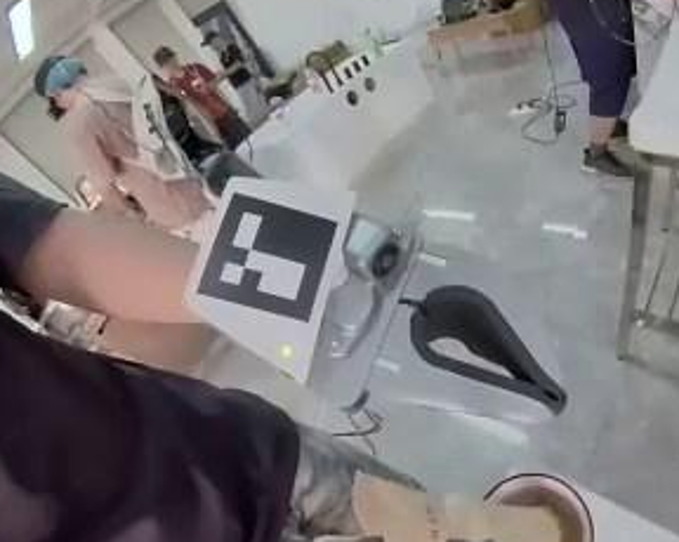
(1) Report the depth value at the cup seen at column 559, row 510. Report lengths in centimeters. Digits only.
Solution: 16.1
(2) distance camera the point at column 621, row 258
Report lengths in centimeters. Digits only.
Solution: 115.0
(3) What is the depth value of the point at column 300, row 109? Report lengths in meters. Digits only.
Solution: 2.556
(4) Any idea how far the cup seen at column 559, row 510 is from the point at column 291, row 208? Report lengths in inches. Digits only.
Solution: 9.3
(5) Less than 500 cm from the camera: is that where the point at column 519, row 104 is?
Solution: Yes
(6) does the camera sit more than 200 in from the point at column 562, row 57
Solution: No
